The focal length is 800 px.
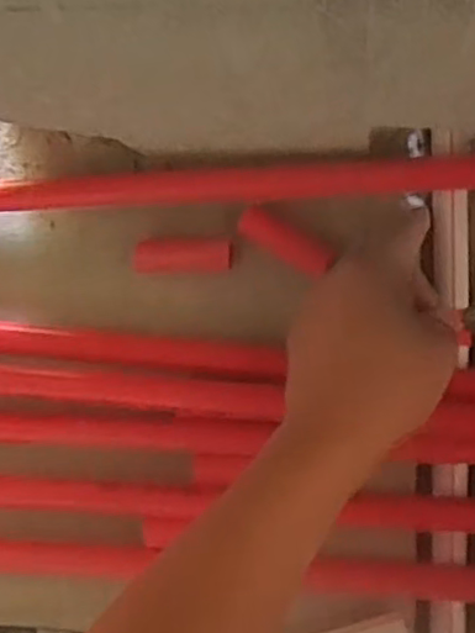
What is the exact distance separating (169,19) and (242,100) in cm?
9.0

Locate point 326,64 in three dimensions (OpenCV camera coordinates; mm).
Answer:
(39, -109, 351)

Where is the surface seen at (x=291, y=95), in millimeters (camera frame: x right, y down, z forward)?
(26, -107, 390)

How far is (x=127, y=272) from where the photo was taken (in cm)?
51.7

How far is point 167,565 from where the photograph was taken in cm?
34.5

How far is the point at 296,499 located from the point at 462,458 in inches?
6.00

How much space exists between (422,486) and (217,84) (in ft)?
0.86

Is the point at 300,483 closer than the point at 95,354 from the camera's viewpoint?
Yes

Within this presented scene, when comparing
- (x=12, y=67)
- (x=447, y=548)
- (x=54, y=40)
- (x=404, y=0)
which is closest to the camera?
(x=404, y=0)

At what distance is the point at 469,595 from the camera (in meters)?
0.47

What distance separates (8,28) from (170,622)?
254 millimetres

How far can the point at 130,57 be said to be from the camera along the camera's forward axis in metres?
0.36

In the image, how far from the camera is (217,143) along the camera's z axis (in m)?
0.47

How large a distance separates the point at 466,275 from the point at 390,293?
0.10 m

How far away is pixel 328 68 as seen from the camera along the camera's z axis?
35.5 cm

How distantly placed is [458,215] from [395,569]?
0.21 metres

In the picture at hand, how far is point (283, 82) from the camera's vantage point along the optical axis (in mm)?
376

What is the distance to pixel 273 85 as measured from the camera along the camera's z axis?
1.260 feet

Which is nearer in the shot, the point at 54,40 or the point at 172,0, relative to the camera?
the point at 172,0

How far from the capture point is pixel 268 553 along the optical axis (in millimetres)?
352

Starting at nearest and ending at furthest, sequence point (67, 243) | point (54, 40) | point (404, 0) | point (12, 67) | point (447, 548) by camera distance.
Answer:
point (404, 0) < point (54, 40) < point (12, 67) < point (447, 548) < point (67, 243)

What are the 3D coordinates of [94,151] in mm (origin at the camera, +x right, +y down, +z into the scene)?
(-91, -105, 514)
